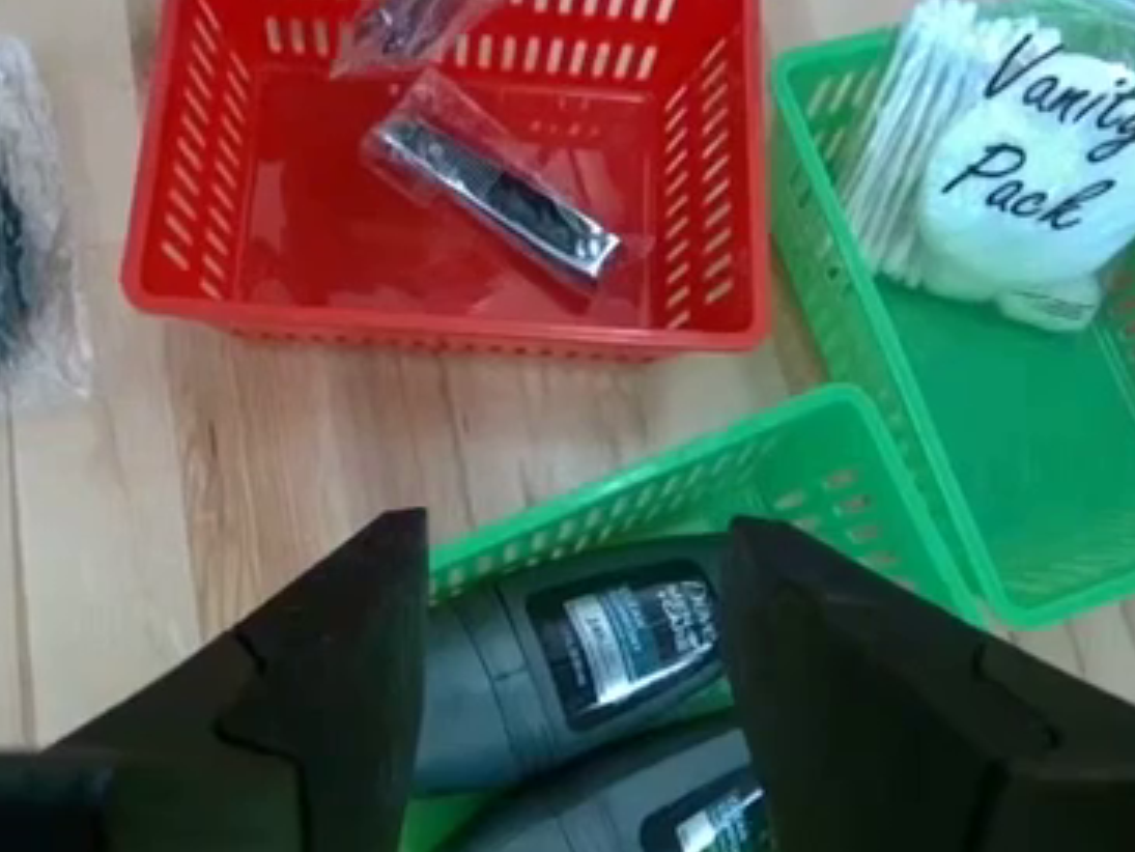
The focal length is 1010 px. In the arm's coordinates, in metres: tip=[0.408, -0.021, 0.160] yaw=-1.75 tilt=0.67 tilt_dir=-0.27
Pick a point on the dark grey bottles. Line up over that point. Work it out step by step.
Dark grey bottles: pixel (579, 691)
Going straight down, the gripper lands at: (490, 626)
Gap right in the image ≈ 0.021 m
Gap up in the image ≈ -0.015 m
Image right, in the arm's axes = (cos(yaw), sin(yaw)) = (cos(-1.75), sin(-1.75)) = (-0.178, -0.984)
Image up, in the arm's axes = (-sin(yaw), cos(yaw)) = (0.984, -0.178)
Move = gap right * image right + gap up * image up = 0.021 * (-0.178, -0.984) + (-0.015) * (0.984, -0.178) = (-0.018, -0.018) m
Target = tip + move = (0.408, -0.021) + (-0.018, -0.018) = (0.390, -0.039) m
Distance to move = sqrt((-0.018)^2 + (-0.018)^2) = 0.025 m
Lined up already (within 0.02 m)? 0.025 >= 0.02, so no
